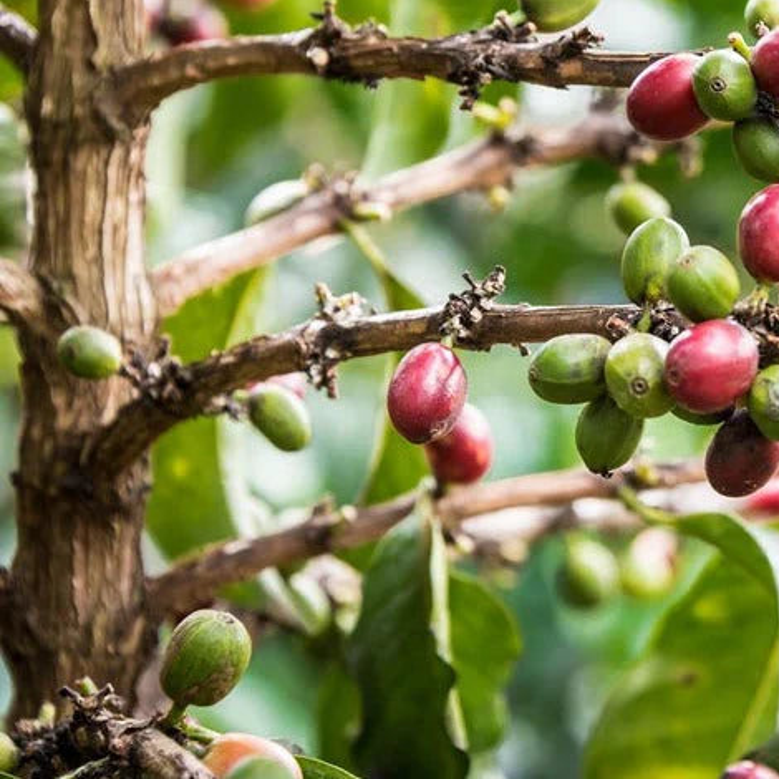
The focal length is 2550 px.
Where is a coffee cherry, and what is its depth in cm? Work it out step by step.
Pixel: (204, 658)
Edges: (174, 703), (232, 615)
Apparent size = sqrt((232 - 174)**2 + (703 - 615)**2) = 105 px
Physical size ~ 1.5 cm
Depth = focal length * physical size / apparent size = 2550 * 1.5 / 105 = 36.4 cm
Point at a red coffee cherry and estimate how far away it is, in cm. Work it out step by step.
Pixel: (426, 393)
Edges: (413, 443), (440, 343)
Apparent size = sqrt((440 - 413)**2 + (443 - 343)**2) = 104 px
Physical size ~ 1.5 cm
Depth = focal length * physical size / apparent size = 2550 * 1.5 / 104 = 36.8 cm
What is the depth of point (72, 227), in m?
0.434
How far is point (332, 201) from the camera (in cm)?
47.5
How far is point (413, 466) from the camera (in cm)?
49.8
